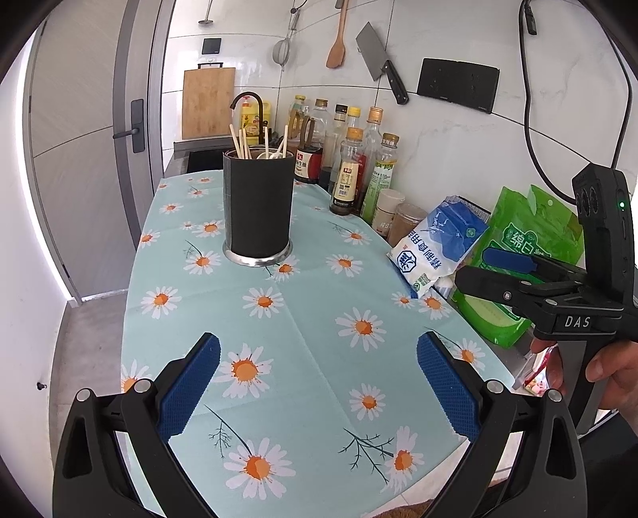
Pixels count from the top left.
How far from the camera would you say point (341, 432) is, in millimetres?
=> 195 millimetres
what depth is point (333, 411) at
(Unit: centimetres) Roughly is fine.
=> 21 centimetres
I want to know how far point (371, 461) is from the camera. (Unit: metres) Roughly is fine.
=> 0.17 metres
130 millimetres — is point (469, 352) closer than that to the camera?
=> No
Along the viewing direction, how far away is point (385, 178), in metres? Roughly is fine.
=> 0.48 metres
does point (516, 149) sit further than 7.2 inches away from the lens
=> Yes
